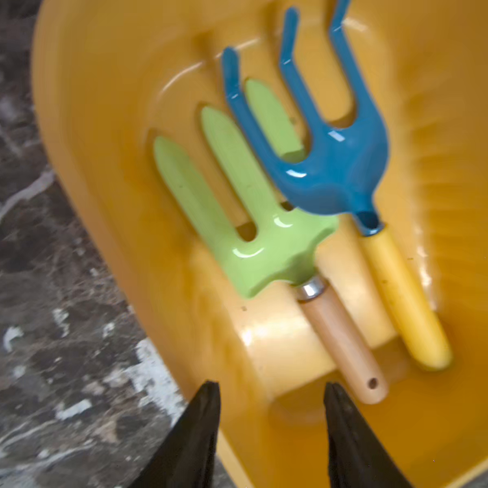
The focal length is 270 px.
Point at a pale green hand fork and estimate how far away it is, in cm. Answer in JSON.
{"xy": [278, 256], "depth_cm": 15.1}
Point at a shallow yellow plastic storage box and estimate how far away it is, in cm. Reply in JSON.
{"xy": [229, 343], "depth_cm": 15.4}
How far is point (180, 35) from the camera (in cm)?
12.1
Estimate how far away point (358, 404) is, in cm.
17.7
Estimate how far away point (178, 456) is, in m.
0.06
